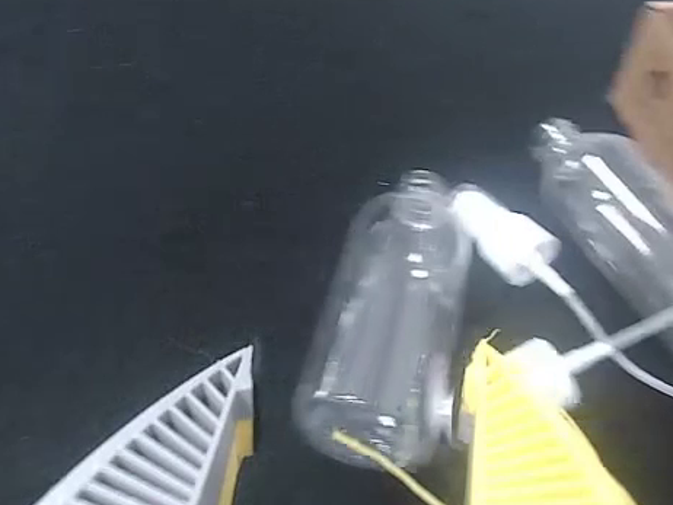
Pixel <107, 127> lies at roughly 34.1 cm from the camera.
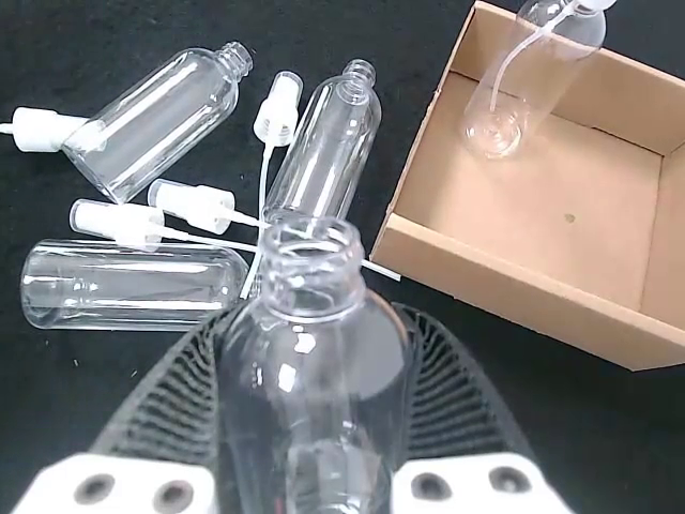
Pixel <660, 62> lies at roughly 34.1 cm from the camera.
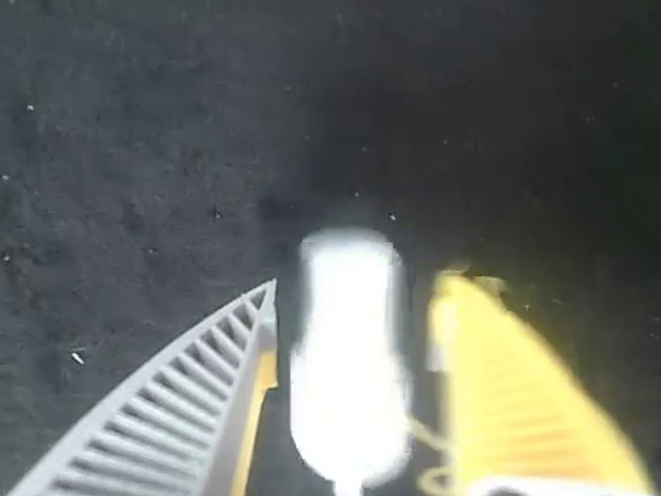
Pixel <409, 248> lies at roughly 13.2 cm from the camera.
